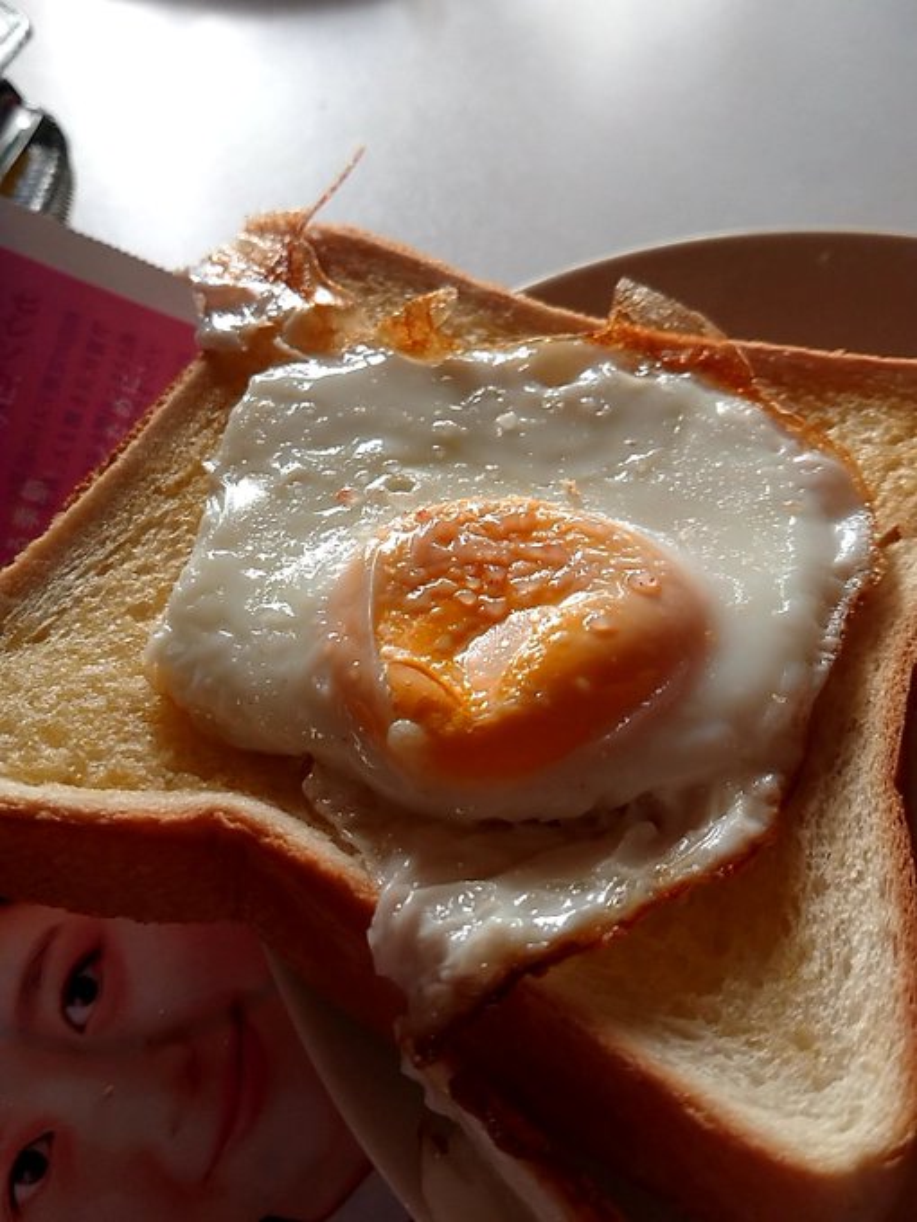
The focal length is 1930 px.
* **the egg yolk at 511,635 - width:** 5 centimeters
* **the fried egg at 516,631 width:** 8 centimeters
